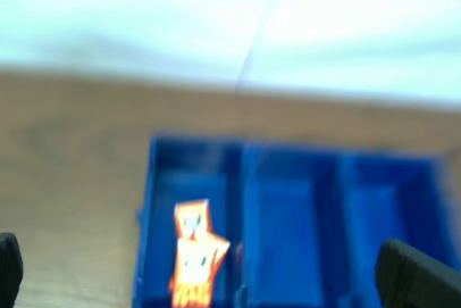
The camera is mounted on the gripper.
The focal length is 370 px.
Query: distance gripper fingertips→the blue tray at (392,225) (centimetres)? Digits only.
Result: 41.6
